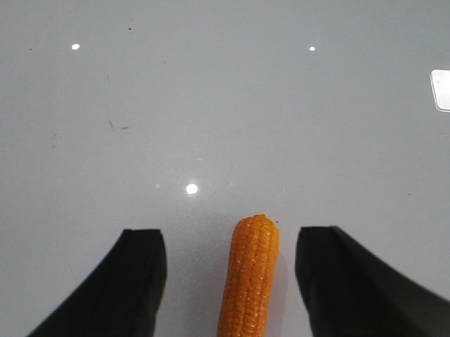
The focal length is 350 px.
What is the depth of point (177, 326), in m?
0.32
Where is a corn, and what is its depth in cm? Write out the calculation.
Position in the image: (255, 241)
Edges: (227, 273), (272, 280)
Span in pixels = √((272 - 227)² + (280 - 273)²) = 46 px
Actual span ≈ 3.9 cm
Depth = focal length × actual span / span in pixels = 350 × 3.9 / 46 = 29.7 cm
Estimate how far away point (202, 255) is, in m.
0.35
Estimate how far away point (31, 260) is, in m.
0.36
